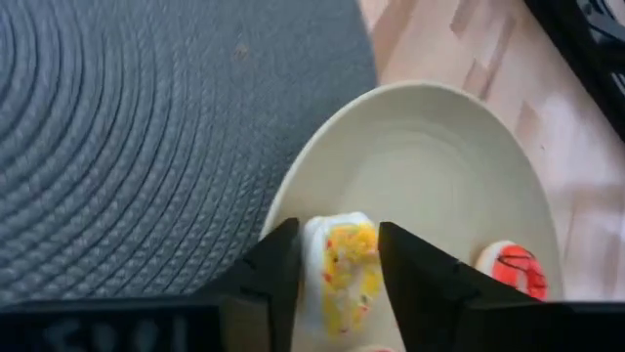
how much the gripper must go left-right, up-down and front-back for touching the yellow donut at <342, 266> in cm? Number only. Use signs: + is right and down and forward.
[-0.2, +0.2, -1.6]
